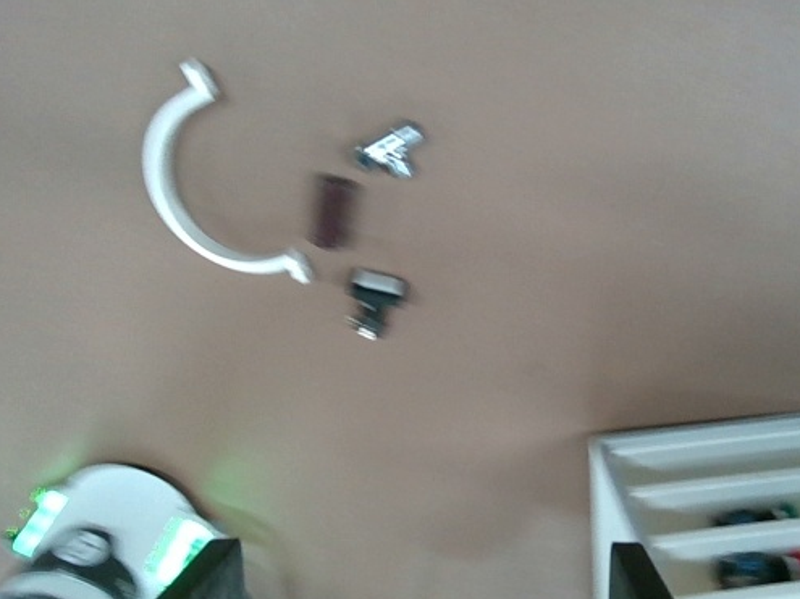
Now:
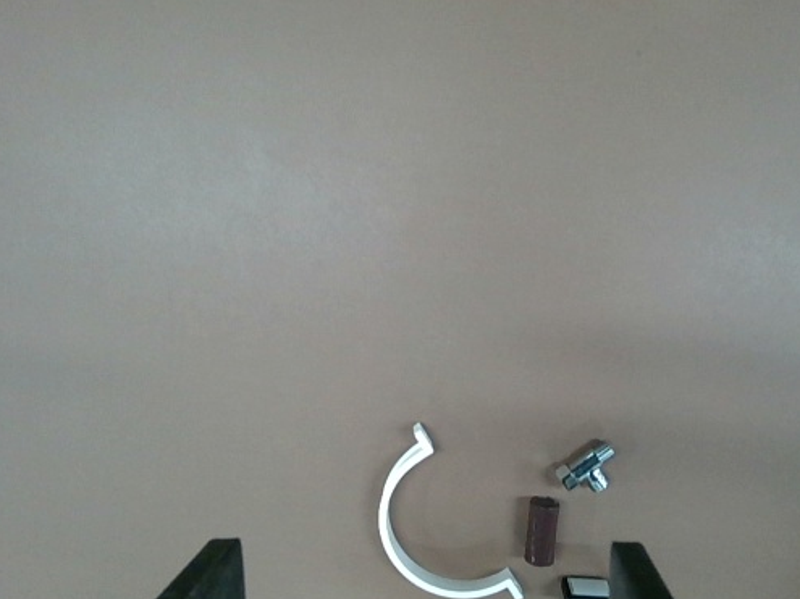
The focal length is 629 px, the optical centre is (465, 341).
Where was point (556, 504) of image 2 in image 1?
[353, 187]
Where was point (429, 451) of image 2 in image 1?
[207, 96]
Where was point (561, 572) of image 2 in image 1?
[352, 262]
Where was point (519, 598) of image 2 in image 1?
[304, 282]
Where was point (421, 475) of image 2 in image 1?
[205, 127]
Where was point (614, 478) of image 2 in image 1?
[423, 170]
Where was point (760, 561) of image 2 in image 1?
[565, 290]
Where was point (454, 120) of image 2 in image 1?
out of view
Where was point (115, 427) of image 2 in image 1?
out of view
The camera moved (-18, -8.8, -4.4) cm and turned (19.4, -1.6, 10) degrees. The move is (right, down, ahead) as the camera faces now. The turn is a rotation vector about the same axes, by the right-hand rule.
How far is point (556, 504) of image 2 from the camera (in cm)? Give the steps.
Same point in image 1: (353, 187)
Lens distortion: small
Without the rotation = (353, 187) rotated by (-19.4, 1.6, -10) degrees = (367, 422)
Disparity in x = 367 - 556 = -189 px
Pixels from centre = 367 - 465 = -98 px
Depth = (focal length * move right - pixels from centre * move ahead) / disparity = (629 * (-18) - (-98) * (-4.4)) / (-189) = (-11322 - 431.2) / (-189) = -11753.2 / (-189) = 62.2 cm
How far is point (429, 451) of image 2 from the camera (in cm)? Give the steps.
Same point in image 1: (207, 96)
Lens distortion: small
Without the rotation = (207, 96) rotated by (-19.4, 1.6, -10) degrees = (223, 363)
Disparity in x = 223 - 429 = -206 px
Pixels from centre = 223 - 465 = -242 px
Depth = (focal length * move right - pixels from centre * move ahead) / disparity = (629 * (-18) - (-242) * (-4.4)) / (-206) = (-11322 - 1064.8) / (-206) = -12386.8 / (-206) = 60.1 cm
